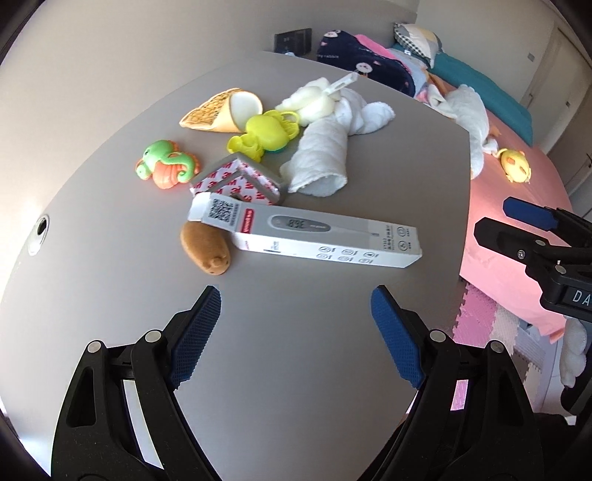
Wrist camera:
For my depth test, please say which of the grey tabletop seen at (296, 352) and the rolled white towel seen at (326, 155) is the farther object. I'd go with the rolled white towel.
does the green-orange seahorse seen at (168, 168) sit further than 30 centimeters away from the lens nope
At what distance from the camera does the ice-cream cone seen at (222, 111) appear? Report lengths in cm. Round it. Looks like 21 centimeters.
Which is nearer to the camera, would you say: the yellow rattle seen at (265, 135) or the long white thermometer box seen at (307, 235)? Going with the long white thermometer box.
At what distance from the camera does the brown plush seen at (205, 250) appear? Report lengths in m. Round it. That's 0.14 meters.
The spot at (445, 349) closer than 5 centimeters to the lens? nope
